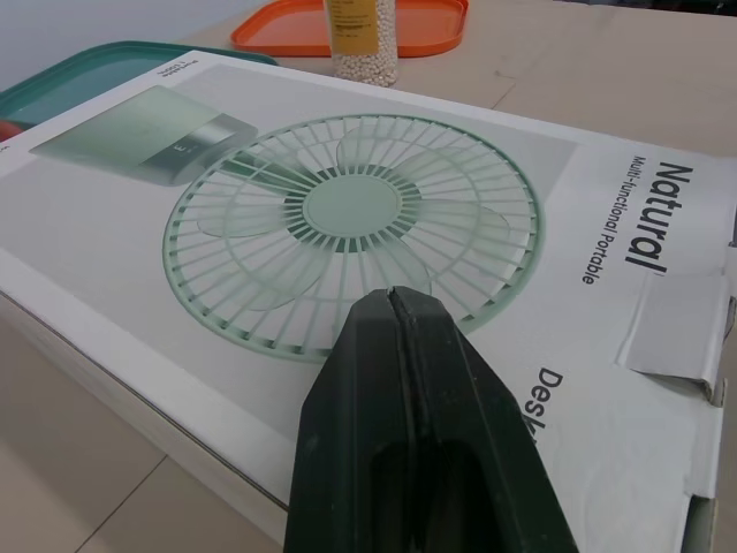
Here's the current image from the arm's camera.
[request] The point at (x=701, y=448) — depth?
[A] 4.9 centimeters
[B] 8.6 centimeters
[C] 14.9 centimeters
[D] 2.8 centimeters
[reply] B
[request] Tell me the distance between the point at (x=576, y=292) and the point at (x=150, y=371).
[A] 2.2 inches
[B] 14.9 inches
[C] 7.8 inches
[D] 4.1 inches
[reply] D
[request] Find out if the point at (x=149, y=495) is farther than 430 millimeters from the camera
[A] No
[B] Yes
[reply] A
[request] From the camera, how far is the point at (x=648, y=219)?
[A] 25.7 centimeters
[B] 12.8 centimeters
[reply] B
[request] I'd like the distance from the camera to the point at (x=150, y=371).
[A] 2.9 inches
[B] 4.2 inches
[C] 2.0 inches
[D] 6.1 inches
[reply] B
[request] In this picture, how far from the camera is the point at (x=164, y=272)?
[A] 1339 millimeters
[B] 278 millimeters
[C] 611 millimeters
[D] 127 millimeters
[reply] D
